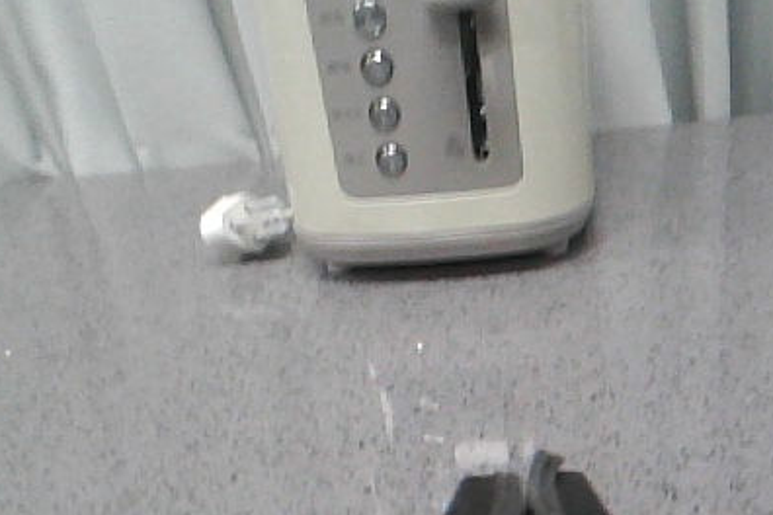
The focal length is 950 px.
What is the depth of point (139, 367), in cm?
40.4
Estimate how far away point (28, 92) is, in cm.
67.0
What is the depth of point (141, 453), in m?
0.341
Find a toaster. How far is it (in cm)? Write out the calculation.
Location: (422, 26)
Edges: (271, 80), (583, 61)
Span in pixels = sqrt((583 - 271)**2 + (80 - 61)**2) = 313 px
Actual span ~ 13.8 cm
Distance from the camera = focal length * actual span / span in pixels = 950 * 13.8 / 313 = 41.9 cm
